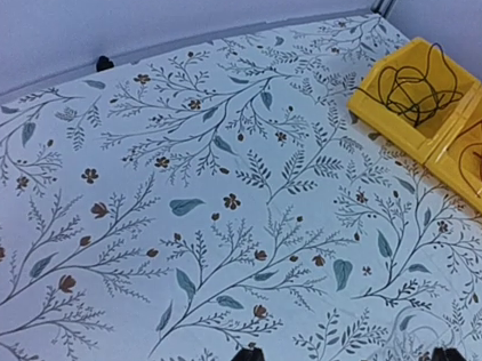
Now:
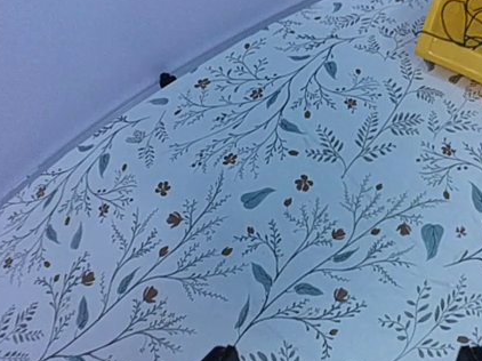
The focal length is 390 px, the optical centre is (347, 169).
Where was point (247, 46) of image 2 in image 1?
[190, 54]
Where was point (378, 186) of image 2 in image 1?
[299, 218]
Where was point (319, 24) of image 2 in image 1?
[260, 53]
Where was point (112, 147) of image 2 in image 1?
[39, 118]
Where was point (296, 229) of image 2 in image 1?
[221, 243]
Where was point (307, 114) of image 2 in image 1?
[240, 137]
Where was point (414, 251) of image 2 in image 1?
[326, 281]
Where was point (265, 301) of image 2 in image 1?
[188, 307]
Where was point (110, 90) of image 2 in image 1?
[47, 57]
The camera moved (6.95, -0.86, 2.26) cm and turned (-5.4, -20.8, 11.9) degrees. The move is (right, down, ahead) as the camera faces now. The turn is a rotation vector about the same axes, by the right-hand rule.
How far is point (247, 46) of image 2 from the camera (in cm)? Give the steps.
Match in image 1: (190, 54)
Lens distortion: too large to triangulate
Depth ≈ 47.2 cm
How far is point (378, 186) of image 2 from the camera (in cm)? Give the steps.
Match in image 1: (299, 218)
Lens distortion: small
Without the rotation = (299, 218) rotated by (5.4, 20.8, -11.9) degrees = (449, 176)
Disparity in x = 449 - 378 = 71 px
Pixels from centre = 449 - 347 = 102 px
Depth = (focal length × move right - pixels from centre × move ahead) / disparity = (390 × 6.95 - 102 × 2.26) / 71 = (2710.5 - 230.52) / 71 = 2479.98 / 71 = 34.9 cm
